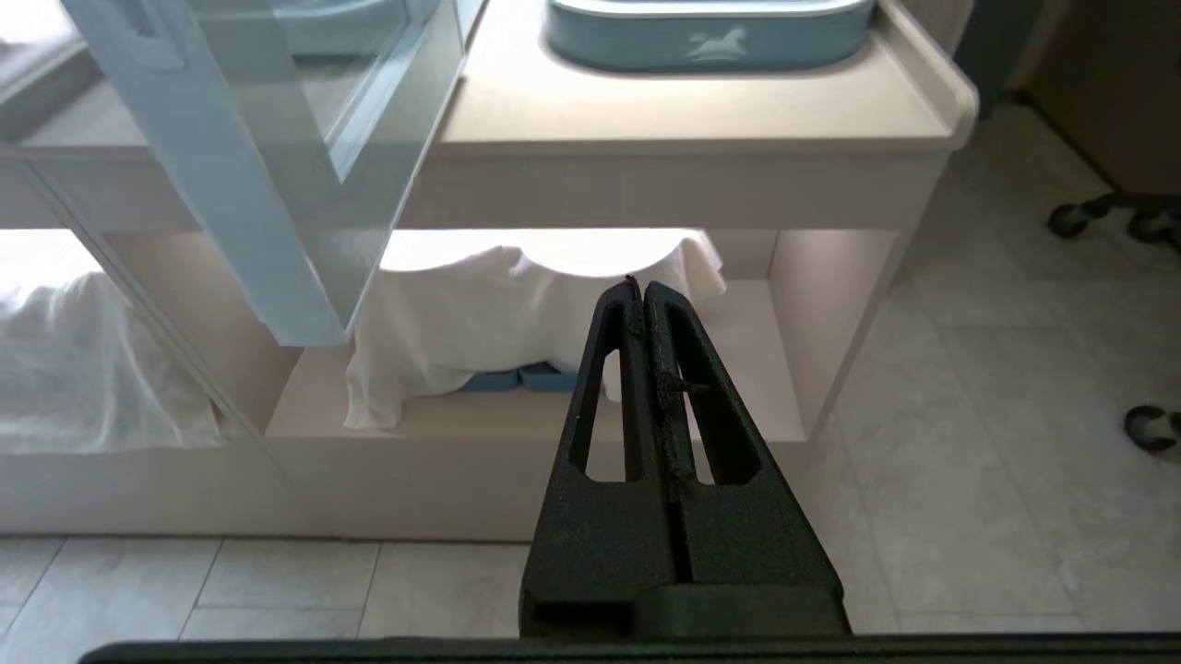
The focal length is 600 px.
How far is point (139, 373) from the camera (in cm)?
85.8
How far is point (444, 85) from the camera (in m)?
0.531
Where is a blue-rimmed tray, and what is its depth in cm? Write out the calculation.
Position in the image: (705, 32)
Edge pixels: (543, 36), (866, 36)
Apparent size = 866 - 543 = 323 px
True size: about 32.3 cm
Depth = focal length * true size / apparent size = 600 * 32.3 / 323 = 60.0 cm
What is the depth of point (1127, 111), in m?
1.867
